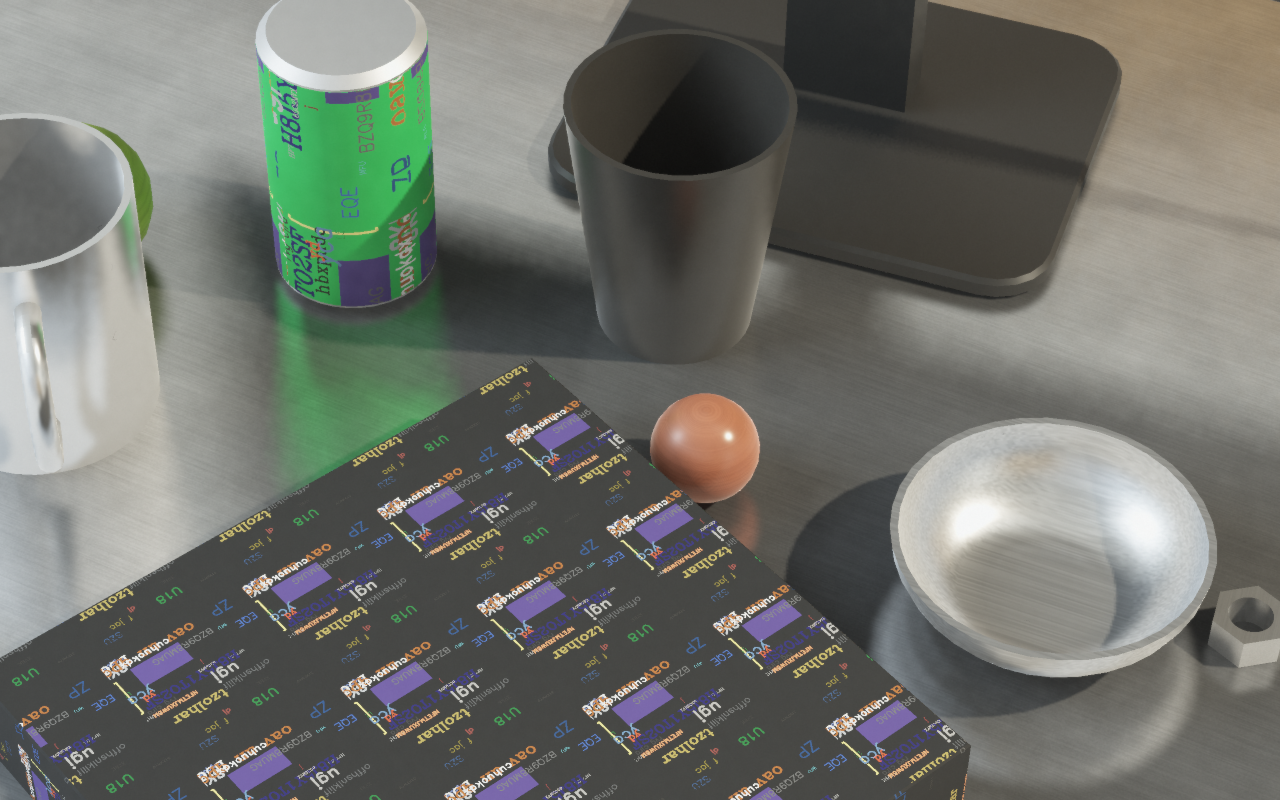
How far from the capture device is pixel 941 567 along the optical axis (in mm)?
1172

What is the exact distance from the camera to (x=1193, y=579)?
1.150 meters

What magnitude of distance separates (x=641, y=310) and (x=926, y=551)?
15.3cm

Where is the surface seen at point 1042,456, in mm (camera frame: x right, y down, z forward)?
(153, 21, 1194)

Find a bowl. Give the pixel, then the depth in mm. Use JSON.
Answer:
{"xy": [1052, 546], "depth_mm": 1186}

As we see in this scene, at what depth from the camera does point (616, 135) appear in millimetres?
1248

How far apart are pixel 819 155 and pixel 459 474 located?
0.262 m

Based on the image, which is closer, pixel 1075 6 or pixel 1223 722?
pixel 1223 722

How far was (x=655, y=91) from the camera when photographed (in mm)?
1245

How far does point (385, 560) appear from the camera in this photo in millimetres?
1125

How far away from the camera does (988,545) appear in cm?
118.5

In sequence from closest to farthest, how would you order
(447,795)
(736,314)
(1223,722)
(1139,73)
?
(447,795) < (1223,722) < (736,314) < (1139,73)

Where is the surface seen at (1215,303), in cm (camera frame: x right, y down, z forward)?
(23.5, -3.9, 128.6)

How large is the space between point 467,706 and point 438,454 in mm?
120

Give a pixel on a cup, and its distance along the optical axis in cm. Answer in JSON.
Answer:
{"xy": [677, 228], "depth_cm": 119.1}

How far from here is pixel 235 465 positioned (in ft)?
3.986

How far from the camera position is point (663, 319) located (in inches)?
48.61

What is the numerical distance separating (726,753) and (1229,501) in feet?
0.840
